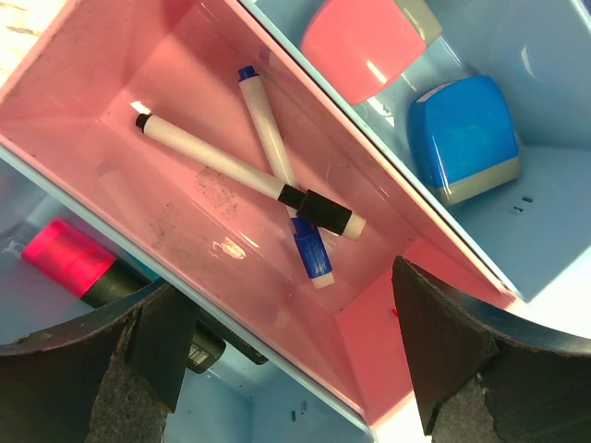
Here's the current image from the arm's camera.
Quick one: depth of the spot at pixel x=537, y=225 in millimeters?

155

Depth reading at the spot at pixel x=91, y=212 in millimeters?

105

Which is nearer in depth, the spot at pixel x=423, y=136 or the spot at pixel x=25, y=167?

spot at pixel x=25, y=167

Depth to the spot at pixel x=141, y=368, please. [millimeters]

92

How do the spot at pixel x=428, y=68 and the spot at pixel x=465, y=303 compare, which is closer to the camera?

spot at pixel x=465, y=303

